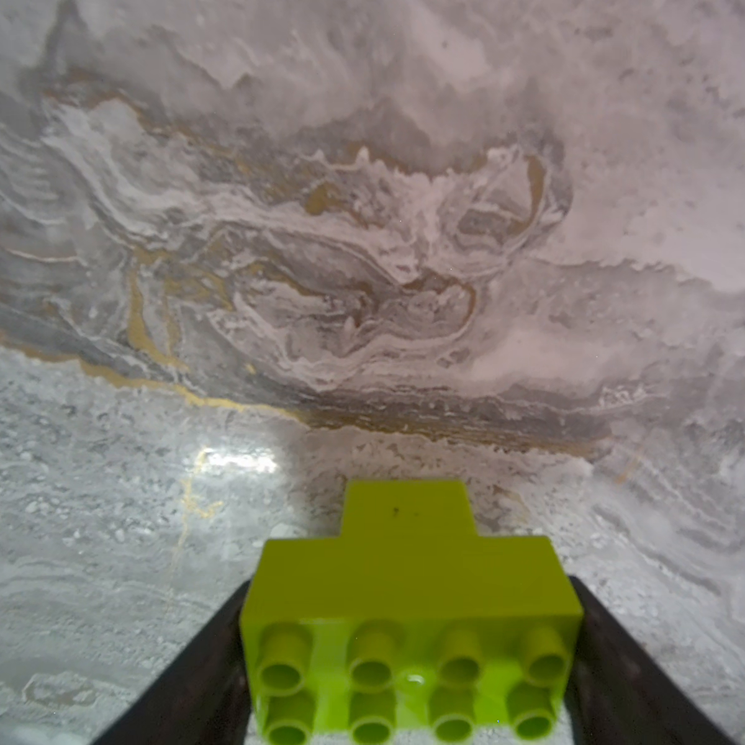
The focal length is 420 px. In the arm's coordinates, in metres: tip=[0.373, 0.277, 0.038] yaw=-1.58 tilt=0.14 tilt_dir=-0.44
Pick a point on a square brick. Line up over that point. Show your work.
Square brick: pixel (406, 510)
Where the gripper would land: (406, 602)
Gap right in the picture ≈ 0.001 m
Gap up in the picture ≈ 0.014 m
Picture right, in the arm's axes = (cos(yaw), sin(yaw)) = (cos(-1.58), sin(-1.58)) = (-0.009, -1.000)
Picture up, in the arm's axes = (-sin(yaw), cos(yaw)) = (1.000, -0.009)
Move = gap right · picture right + gap up · picture up = 0.001 · (-0.009, -1.000) + 0.014 · (1.000, -0.009) = (0.014, -0.001) m
New position = tip + move = (0.373, 0.277) + (0.014, -0.001) = (0.387, 0.276) m
Distance to move = √(0.014² + (-0.001)²) = 0.014 m
Lined up to begin with (within 0.02 m)? 0.014 < 0.02, so yes
